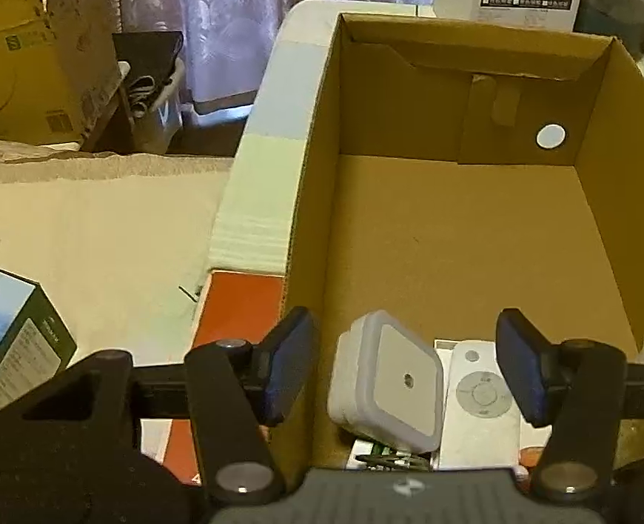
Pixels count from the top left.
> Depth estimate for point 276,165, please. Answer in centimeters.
45.2 centimeters
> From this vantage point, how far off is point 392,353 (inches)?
10.8 inches
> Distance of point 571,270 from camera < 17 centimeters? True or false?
False
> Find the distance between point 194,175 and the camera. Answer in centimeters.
86.1 centimeters
